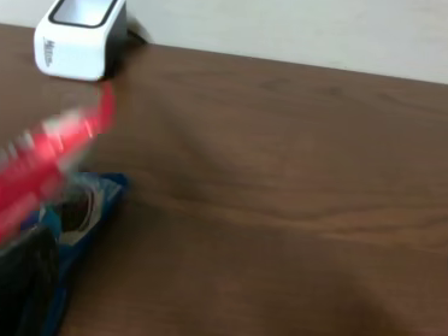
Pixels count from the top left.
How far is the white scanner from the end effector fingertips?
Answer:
about 43.3 cm
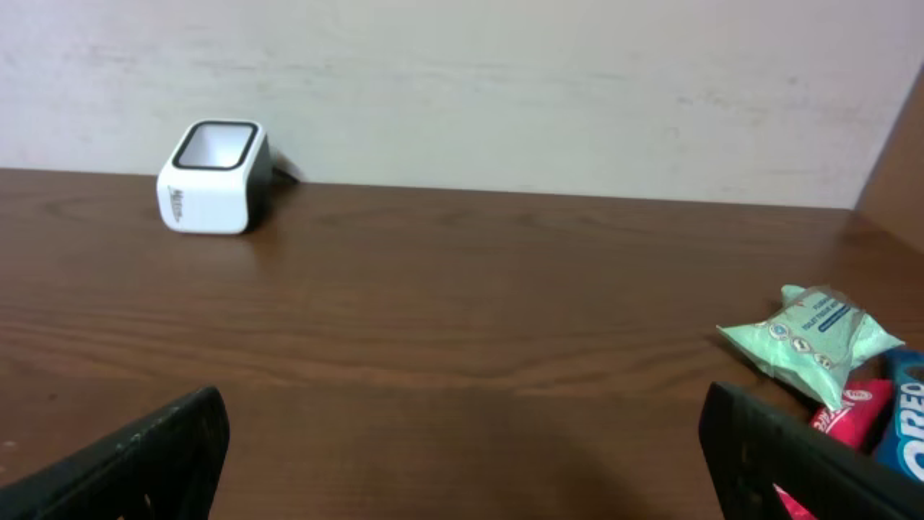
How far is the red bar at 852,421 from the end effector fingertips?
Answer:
about 33.1 cm
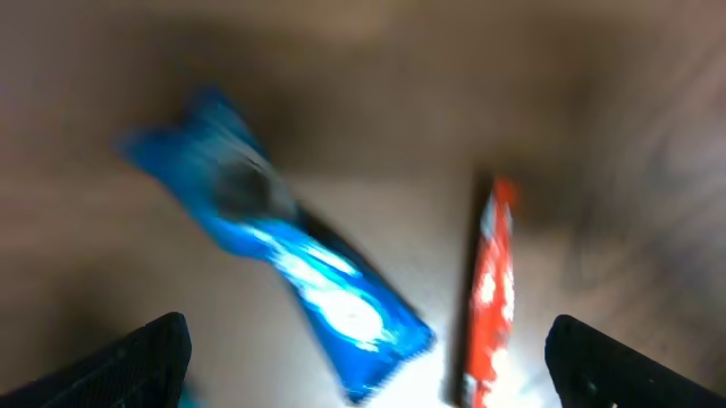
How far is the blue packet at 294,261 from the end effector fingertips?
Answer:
about 9.4 cm
